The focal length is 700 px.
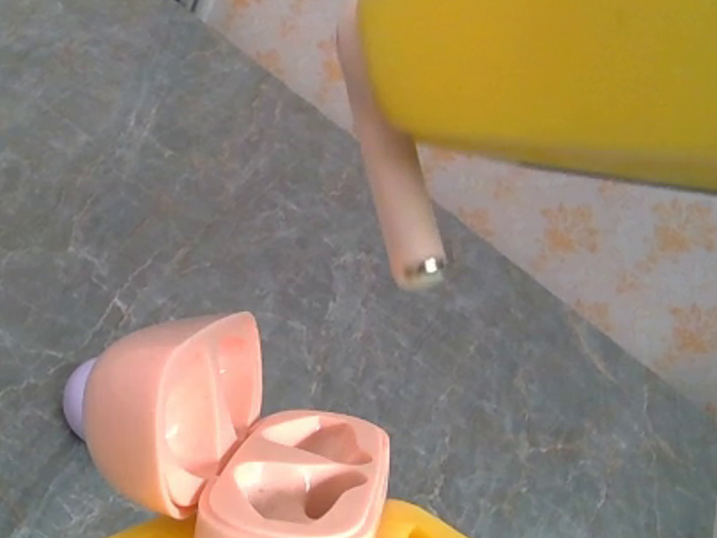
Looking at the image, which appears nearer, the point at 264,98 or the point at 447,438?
the point at 447,438

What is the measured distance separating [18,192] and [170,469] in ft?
1.24

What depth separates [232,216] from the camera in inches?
19.15

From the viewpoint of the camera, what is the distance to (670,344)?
665 mm

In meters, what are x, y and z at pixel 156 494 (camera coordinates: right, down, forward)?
(-0.022, 0.024, 0.072)

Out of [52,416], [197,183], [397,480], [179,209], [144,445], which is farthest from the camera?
[197,183]

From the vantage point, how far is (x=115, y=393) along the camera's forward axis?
75 millimetres

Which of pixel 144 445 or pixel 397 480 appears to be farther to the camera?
pixel 397 480

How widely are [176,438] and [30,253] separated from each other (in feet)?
1.08

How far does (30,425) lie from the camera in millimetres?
293

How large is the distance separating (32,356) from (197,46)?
1.420ft

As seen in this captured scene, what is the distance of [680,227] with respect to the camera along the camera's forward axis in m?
0.63

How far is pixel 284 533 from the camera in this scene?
7.0cm

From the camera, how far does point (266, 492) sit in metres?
0.08

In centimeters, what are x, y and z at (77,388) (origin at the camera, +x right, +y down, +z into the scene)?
(-12.6, 5.4, 29.8)

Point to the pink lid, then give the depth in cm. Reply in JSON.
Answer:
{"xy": [135, 407], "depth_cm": 7.3}

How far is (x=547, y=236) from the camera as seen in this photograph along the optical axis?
27.02 inches

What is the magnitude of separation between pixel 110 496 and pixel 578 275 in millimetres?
512
